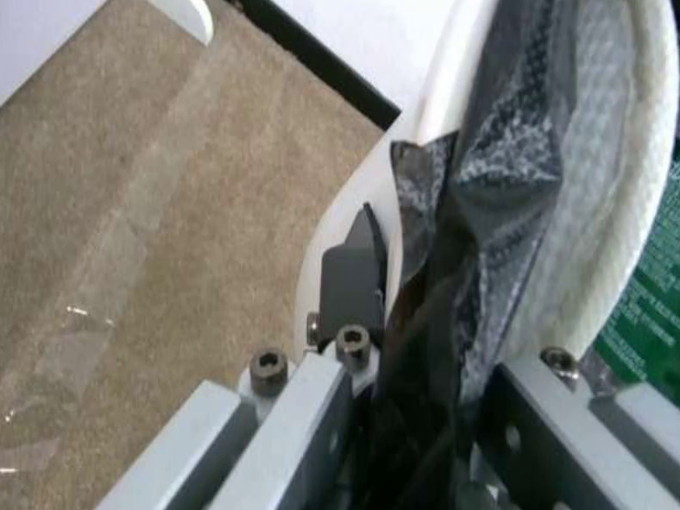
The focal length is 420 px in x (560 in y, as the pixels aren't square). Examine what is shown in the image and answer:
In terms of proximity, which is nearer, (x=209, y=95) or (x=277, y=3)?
(x=209, y=95)

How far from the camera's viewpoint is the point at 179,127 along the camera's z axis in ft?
1.995

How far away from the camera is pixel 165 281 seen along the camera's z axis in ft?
1.686

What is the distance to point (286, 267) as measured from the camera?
616 millimetres

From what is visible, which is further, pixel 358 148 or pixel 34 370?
pixel 358 148

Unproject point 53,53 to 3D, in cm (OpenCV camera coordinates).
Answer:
(-36.6, -19.3, 53.2)

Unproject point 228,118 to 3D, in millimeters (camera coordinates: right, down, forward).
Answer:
(-177, -162, 665)

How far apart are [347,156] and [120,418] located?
19.51 inches

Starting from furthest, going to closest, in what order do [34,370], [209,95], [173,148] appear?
[209,95] > [173,148] > [34,370]

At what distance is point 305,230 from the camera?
2.152ft

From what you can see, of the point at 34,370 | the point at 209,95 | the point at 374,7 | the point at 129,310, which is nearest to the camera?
the point at 34,370

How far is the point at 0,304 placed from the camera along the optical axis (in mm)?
419

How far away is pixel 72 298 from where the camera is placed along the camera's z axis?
0.454m

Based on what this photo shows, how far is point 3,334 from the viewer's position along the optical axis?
412 mm

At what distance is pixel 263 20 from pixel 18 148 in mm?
444

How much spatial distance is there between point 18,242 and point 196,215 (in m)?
0.194

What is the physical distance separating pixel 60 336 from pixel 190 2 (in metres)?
0.435

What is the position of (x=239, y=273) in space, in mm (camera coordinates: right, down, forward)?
(-135, 19, 571)

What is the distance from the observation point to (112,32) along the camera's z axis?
0.606 m

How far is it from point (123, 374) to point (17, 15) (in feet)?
0.999

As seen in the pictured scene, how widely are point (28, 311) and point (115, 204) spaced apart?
0.132 meters

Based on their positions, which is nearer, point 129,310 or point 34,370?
point 34,370

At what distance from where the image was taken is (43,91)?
0.518m
